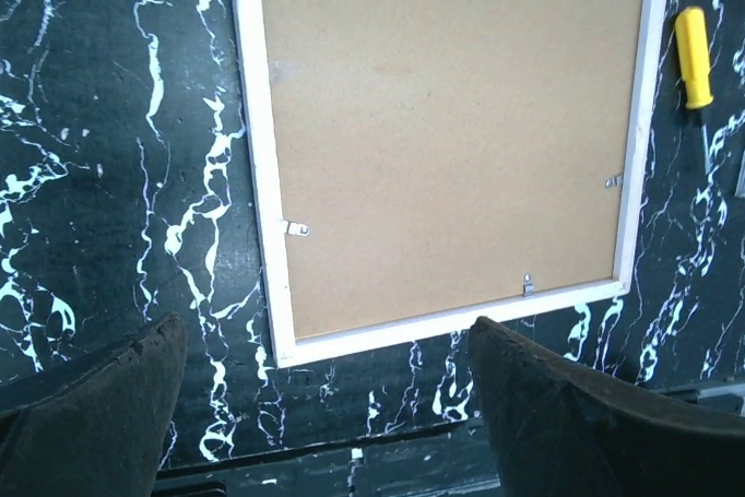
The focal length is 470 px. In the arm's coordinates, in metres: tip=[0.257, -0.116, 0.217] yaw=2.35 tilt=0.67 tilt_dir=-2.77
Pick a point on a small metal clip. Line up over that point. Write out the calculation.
Small metal clip: at (527, 279)
Where the gripper would land: (243, 219)
Error right in the image ≈ 0.242 m
Error up in the image ≈ -0.061 m
Image right, in the arm's axes = (cos(yaw), sin(yaw)) = (cos(2.35), sin(2.35)) = (-0.703, 0.711)
Image up, in the arm's axes = (-sin(yaw), cos(yaw)) = (-0.711, -0.703)
Move = error right × image right + error up × image up = 0.242 × (-0.703, 0.711) + (-0.061) × (-0.711, -0.703) = (-0.127, 0.215) m
Goal = tip + move = (0.257, -0.116) + (-0.127, 0.215) = (0.130, 0.099) m
Length of the move = √((-0.127)² + 0.215²) = 0.250 m
Already lined up (within 0.02 m)? 0.250 ≥ 0.02, so no
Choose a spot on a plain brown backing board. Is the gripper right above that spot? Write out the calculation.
Plain brown backing board: at (452, 103)
Where the gripper would land: (243, 219)
Error right in the image ≈ 0.155 m
Error up in the image ≈ 0.082 m
Image right, in the arm's axes = (cos(yaw), sin(yaw)) = (cos(2.35), sin(2.35)) = (-0.703, 0.711)
Image up, in the arm's axes = (-sin(yaw), cos(yaw)) = (-0.711, -0.703)
Move = error right × image right + error up × image up = 0.155 × (-0.703, 0.711) + 0.082 × (-0.711, -0.703) = (-0.167, 0.053) m
Goal = tip + move = (0.257, -0.116) + (-0.167, 0.053) = (0.090, -0.063) m
Length of the move = √((-0.167)² + 0.053²) = 0.175 m
Lined up (within 0.02 m)? 0.175 ≥ 0.02, so no
